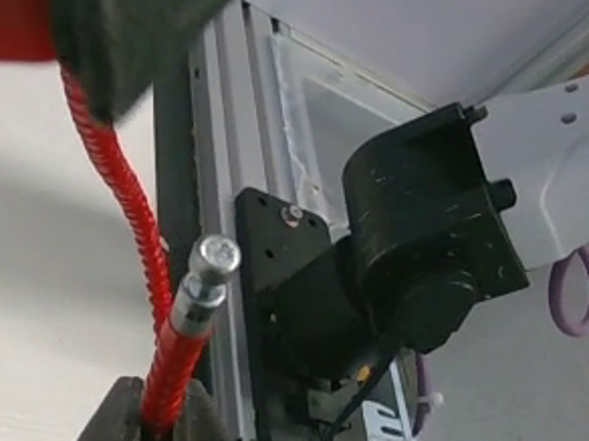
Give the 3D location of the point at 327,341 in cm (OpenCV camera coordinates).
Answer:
(1.6, 6.2, 40.1)

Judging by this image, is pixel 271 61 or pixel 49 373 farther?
pixel 271 61

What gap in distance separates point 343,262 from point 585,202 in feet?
0.367

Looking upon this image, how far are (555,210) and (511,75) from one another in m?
0.441

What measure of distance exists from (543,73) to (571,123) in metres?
0.408

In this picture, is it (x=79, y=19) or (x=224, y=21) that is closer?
(x=79, y=19)

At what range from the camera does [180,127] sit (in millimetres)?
523

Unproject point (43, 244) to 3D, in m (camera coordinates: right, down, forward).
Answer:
(-0.122, 0.011, 0.370)

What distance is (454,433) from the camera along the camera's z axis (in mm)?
496

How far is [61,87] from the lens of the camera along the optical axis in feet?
1.455

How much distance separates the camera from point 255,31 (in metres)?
0.630

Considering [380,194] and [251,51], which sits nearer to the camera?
[380,194]

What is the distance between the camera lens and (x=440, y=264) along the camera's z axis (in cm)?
34.7

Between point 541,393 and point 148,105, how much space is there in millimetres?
350

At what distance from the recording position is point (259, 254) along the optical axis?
455 millimetres

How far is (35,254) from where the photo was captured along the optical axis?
36.3cm

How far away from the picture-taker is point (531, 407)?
572 millimetres
